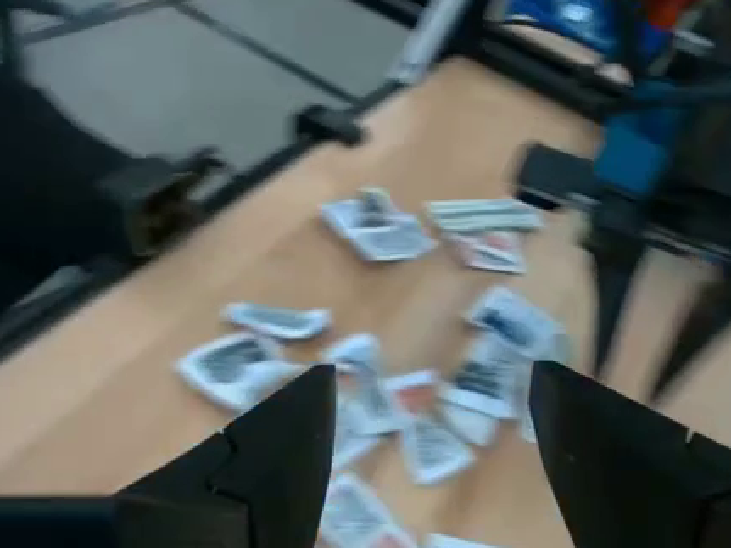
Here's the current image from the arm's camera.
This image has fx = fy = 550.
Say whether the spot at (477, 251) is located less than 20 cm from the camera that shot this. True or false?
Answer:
False.
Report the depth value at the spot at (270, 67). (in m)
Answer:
2.033
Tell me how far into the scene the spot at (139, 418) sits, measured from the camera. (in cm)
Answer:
27.2
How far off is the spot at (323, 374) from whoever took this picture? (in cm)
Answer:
9.8
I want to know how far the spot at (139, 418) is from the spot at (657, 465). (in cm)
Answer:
25.9
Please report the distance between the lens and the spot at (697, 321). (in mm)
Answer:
255
